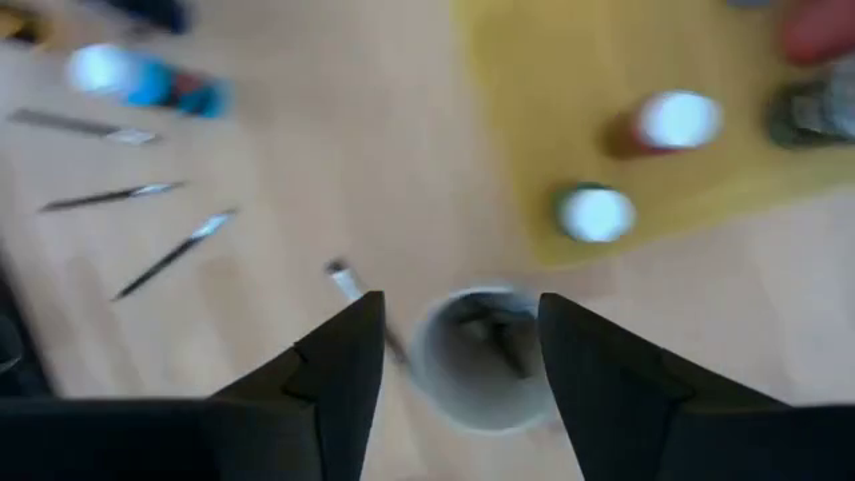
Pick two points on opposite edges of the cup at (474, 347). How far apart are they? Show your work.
Physical size ≈ 8.0 cm
Edges: (464, 290), (489, 432)
Size in pixels = √((489 − 464)² + (432 − 290)²) = 144 px
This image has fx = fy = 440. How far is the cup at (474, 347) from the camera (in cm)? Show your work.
Depth = focal length × physical size / size in pixels = 440 × 8.0 / 144 = 24.4 cm
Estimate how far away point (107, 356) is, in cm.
40.3
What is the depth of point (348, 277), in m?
0.35
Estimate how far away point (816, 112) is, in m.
0.24
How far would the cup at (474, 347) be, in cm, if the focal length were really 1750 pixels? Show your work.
Depth = focal length × physical size / size in pixels = 1750 × 8.0 / 144 = 97.2 cm
